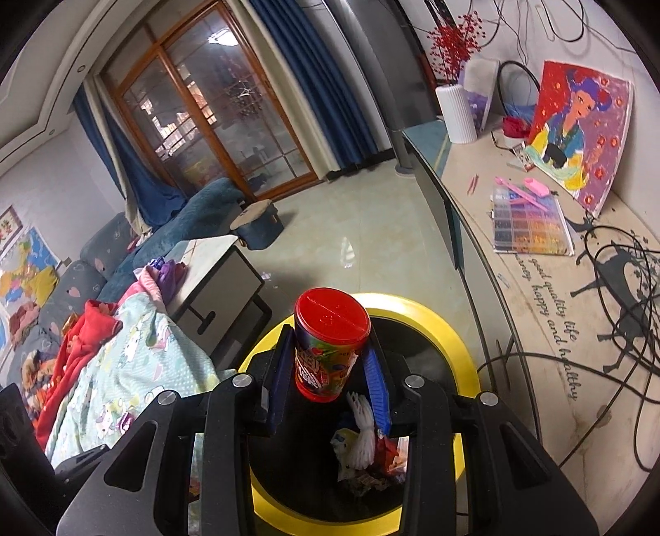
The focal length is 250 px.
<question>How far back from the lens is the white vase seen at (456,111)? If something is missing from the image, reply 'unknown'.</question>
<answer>591 mm</answer>
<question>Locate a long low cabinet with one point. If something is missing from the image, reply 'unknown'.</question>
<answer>(536,263)</answer>
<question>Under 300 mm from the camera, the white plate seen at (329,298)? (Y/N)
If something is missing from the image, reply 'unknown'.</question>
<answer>unknown</answer>
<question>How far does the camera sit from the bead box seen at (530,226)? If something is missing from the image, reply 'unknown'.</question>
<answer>306 mm</answer>
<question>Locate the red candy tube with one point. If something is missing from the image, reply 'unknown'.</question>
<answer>(330,346)</answer>
